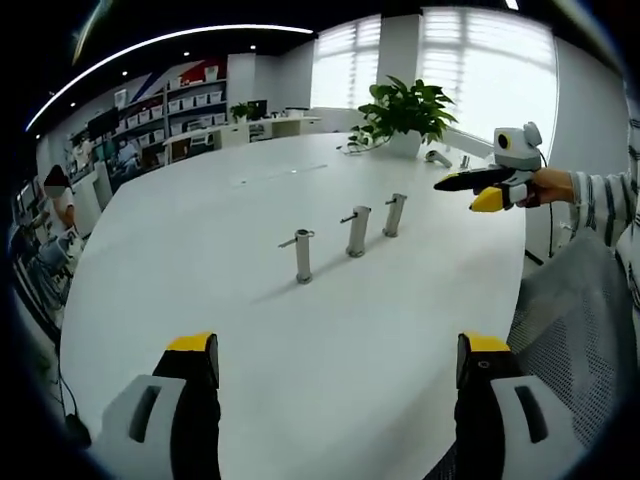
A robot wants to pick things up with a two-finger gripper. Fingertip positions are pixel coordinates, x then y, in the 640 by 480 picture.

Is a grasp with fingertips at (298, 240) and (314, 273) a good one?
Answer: Yes

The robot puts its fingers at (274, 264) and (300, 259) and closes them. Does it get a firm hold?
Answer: No

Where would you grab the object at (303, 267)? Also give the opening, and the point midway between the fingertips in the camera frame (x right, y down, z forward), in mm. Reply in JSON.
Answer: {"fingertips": [[277, 276], [315, 241]], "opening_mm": 68, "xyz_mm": [-38, 14, 221]}

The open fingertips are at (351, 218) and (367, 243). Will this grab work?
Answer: Yes

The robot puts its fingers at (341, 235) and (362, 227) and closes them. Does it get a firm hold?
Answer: No

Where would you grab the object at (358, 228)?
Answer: [[343, 225], [370, 237]]

